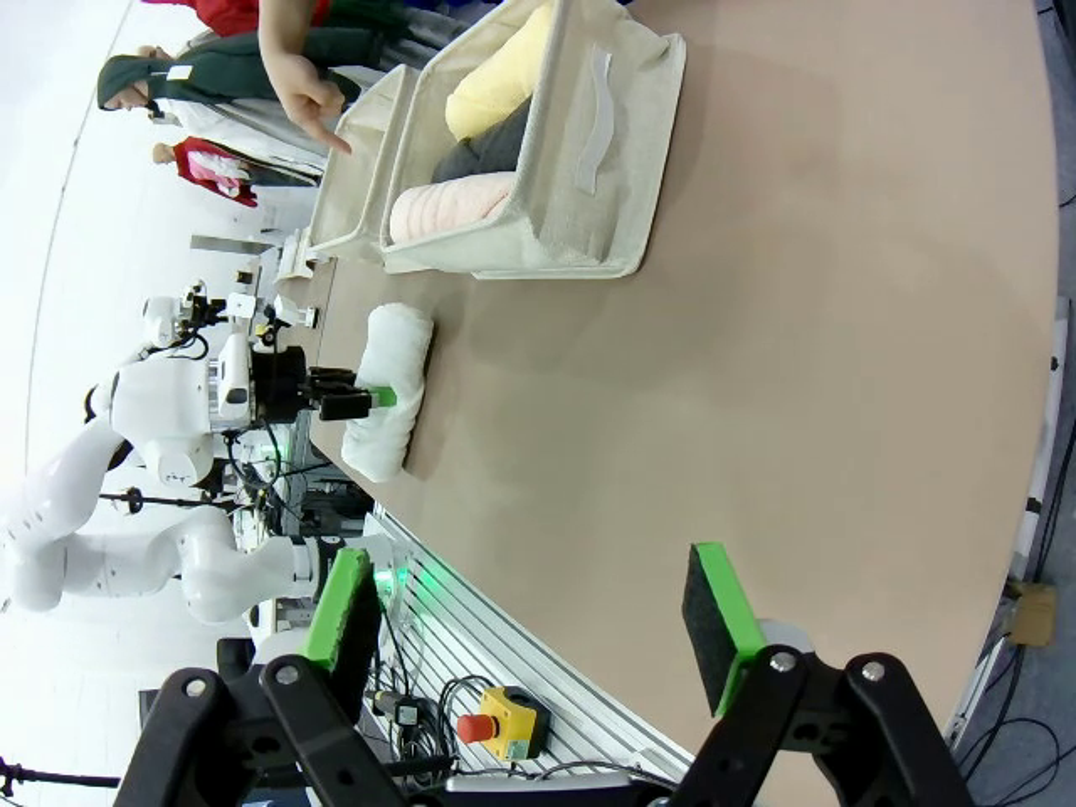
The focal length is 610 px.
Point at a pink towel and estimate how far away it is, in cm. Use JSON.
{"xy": [446, 205], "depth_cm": 50.2}
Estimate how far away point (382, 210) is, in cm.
62.5
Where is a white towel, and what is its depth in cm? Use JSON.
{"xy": [400, 332], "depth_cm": 69.8}
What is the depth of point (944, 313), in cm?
26.3
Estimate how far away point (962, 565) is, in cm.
24.0
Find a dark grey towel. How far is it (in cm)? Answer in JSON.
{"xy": [491, 152], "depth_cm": 51.1}
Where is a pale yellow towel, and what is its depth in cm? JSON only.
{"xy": [501, 83], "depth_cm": 48.4}
